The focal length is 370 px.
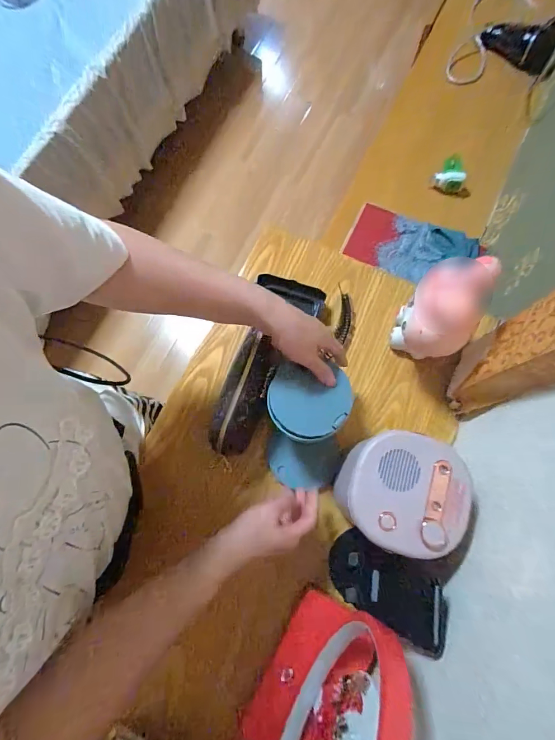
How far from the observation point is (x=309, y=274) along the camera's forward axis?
60.0cm

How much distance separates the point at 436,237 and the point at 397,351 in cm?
34.2

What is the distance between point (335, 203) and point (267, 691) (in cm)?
162.4

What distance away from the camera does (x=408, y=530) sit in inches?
14.18

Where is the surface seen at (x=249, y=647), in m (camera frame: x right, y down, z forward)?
(-0.035, 0.343, 0.456)

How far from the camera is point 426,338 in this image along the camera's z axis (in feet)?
1.48

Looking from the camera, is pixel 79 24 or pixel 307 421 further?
pixel 79 24

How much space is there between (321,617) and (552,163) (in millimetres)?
1435

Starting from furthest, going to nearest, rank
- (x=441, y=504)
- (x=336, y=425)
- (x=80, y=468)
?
(x=336, y=425), (x=441, y=504), (x=80, y=468)

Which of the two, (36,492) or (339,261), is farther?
(339,261)

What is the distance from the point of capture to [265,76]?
2111mm

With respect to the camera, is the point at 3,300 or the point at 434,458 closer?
the point at 3,300

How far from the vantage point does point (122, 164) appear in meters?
1.52

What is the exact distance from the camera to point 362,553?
47.0 centimetres

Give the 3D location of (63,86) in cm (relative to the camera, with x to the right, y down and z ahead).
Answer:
(-63.9, -84.7, 110.2)

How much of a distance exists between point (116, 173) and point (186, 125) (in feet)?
1.15

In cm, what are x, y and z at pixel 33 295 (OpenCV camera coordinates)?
(-17.7, -5.4, 26.9)

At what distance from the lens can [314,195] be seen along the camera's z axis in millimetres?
1610

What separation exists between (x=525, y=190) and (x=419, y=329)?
3.804 ft

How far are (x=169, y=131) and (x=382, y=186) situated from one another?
2.963 feet

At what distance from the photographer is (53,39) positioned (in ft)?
3.97

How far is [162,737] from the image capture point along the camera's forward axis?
16.48 inches

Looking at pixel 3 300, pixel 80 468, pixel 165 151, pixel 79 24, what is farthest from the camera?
pixel 165 151
